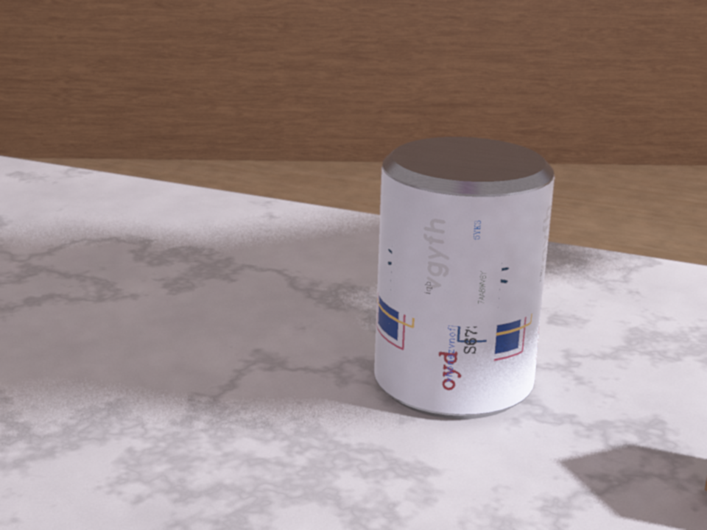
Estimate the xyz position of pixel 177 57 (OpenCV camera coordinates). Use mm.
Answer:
(-588, -696, 3723)

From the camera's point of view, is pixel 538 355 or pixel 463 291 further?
pixel 538 355

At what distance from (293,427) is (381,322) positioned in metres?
0.06

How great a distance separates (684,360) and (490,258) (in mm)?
149

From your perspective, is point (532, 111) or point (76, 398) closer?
point (76, 398)

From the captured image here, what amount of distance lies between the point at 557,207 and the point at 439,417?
120.93 inches

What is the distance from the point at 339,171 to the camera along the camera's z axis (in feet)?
12.40

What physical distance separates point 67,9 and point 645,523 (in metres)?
3.52

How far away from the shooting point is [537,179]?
18.10 inches

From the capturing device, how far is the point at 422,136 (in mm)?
3867

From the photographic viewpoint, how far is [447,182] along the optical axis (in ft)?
1.48

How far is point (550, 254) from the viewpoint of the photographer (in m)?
0.68

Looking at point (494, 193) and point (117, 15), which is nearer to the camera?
point (494, 193)

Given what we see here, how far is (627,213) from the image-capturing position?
3.46 m

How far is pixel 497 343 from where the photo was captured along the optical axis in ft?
1.56

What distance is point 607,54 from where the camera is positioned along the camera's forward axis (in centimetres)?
378.7

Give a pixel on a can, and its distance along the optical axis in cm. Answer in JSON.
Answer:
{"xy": [461, 274], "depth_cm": 46.0}

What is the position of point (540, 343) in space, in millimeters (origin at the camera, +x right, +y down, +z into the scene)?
(95, 40, 563)
